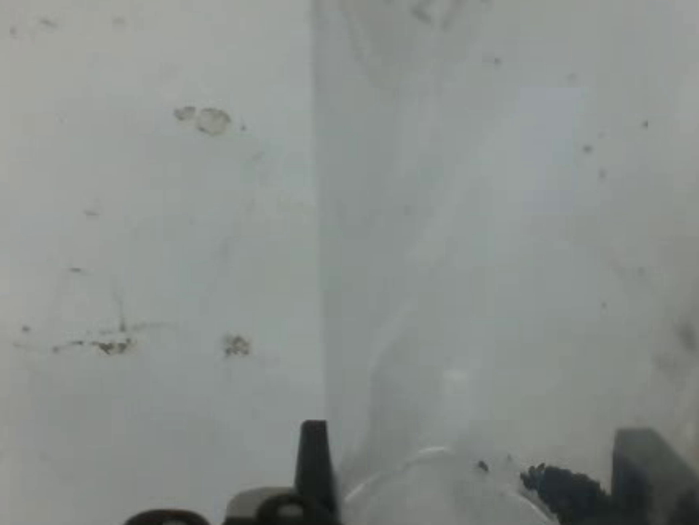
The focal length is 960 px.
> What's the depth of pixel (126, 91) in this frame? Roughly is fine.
Along the camera's viewing axis, pixel (126, 91) is 34 cm out.
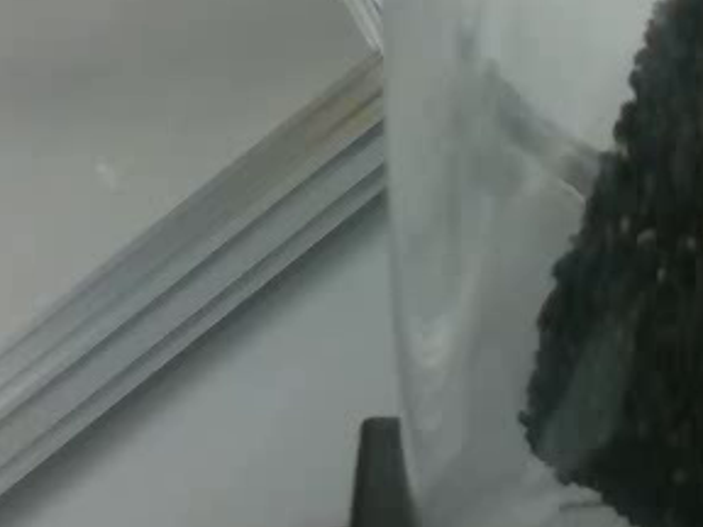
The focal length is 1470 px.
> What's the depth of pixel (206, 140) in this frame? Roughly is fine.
Along the camera's viewing axis, pixel (206, 140) is 110 cm out.
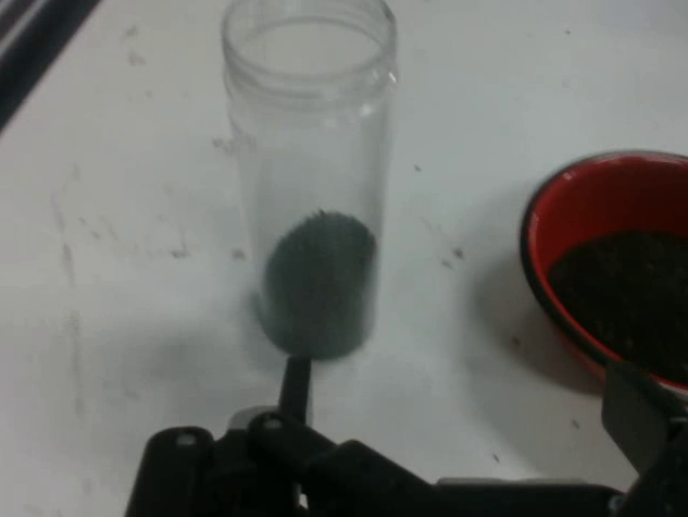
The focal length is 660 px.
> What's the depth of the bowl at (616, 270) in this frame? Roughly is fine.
Along the camera's viewing axis, the bowl at (616, 270) is 35 cm out.
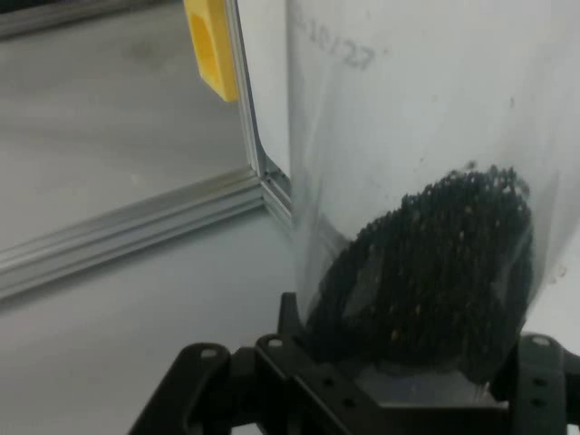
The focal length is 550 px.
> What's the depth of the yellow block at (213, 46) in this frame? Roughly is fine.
Along the camera's viewing axis, the yellow block at (213, 46) is 86 cm out.
